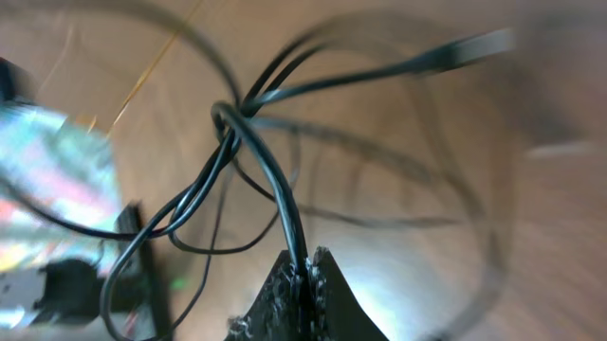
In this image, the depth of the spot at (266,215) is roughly 44.4 centimeters.
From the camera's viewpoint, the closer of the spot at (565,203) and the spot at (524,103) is the spot at (565,203).
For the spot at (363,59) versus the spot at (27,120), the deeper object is the spot at (27,120).
